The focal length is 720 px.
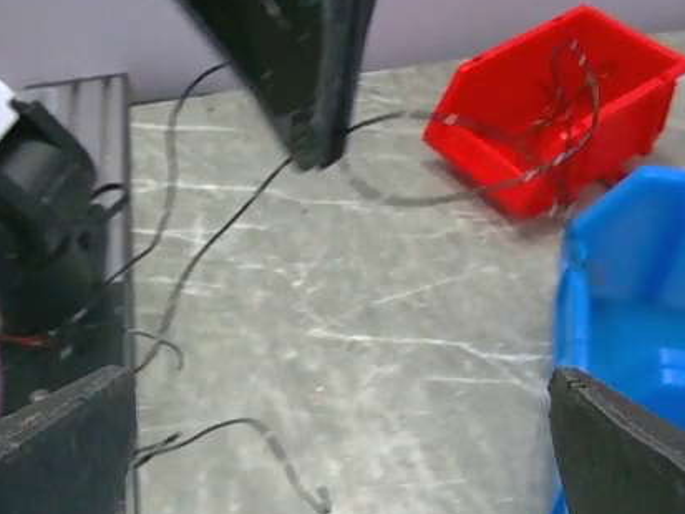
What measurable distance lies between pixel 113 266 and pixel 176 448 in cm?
16.7

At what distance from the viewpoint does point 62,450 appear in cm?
11.2

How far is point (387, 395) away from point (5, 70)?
0.499 m

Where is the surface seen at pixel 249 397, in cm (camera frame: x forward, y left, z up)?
(46.4, 6.0, -9.1)

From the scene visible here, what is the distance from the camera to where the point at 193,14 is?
217 millimetres

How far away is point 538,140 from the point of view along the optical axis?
0.625 meters

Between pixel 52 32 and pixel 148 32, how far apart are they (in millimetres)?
86

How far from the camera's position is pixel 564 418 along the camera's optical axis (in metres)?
0.133

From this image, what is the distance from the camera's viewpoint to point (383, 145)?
0.643 meters

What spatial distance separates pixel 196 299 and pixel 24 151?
161 millimetres

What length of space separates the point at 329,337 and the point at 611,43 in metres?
0.346

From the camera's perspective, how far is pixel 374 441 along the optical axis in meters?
0.438

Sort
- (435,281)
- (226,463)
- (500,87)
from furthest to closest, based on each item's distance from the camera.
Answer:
(500,87)
(435,281)
(226,463)

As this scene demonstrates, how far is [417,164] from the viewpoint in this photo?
621 millimetres

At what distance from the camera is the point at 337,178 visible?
0.613 metres

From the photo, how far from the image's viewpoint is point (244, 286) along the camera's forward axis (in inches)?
20.92

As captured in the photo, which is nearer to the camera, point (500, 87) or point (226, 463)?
point (226, 463)

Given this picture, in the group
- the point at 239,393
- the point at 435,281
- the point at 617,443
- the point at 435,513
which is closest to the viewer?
the point at 617,443

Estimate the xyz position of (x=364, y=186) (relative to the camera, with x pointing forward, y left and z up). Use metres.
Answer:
(0.603, -0.018, 0.058)

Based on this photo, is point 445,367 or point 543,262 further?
point 543,262

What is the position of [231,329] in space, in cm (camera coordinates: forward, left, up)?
(50.3, 7.7, -5.1)

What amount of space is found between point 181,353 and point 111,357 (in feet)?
0.148

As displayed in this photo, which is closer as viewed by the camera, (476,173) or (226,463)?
(226,463)
